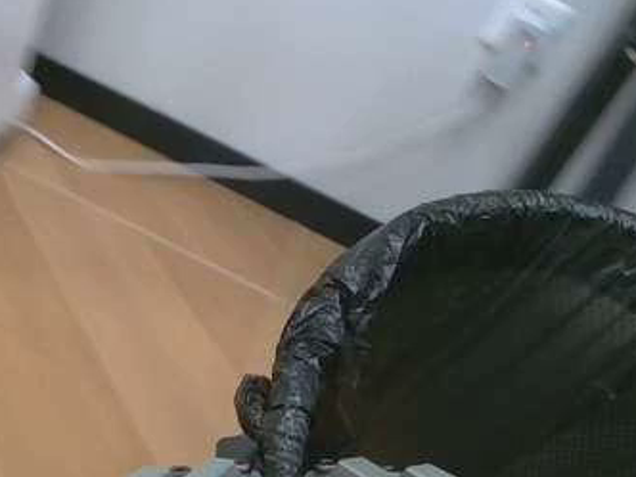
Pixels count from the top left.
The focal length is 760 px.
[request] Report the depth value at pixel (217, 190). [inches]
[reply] roughly 43.8 inches
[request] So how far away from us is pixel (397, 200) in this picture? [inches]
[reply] roughly 43.9 inches
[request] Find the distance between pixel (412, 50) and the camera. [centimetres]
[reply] roughly 103.2 centimetres
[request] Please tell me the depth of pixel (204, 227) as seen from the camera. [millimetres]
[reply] roughly 1007 millimetres
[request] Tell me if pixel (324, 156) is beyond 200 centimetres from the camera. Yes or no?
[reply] no
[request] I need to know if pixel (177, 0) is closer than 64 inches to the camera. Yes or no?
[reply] yes
